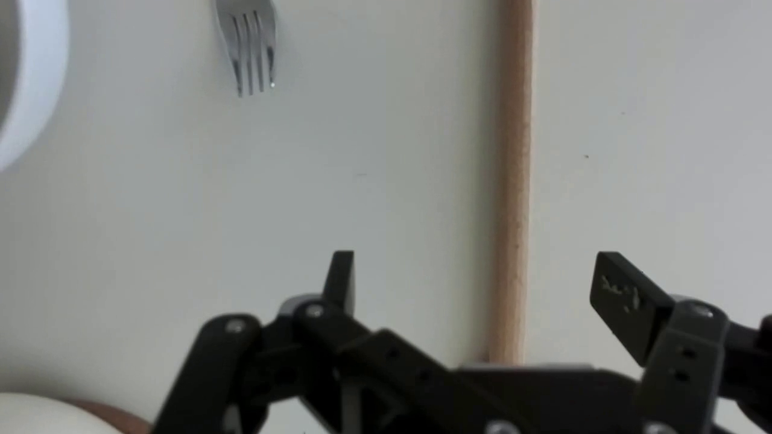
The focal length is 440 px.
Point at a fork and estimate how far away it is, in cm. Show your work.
Location: (245, 35)
Endpoints: (226, 48), (276, 41)
Size in the image = √((276 − 226)² + (48 − 41)²) = 50 px
True size ≈ 2.4 cm
Distance from the camera = focal length × true size / size in the image = 440 × 2.4 / 50 = 21.1 cm
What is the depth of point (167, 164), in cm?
22.6
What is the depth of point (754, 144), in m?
0.198
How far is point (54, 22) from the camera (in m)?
0.169
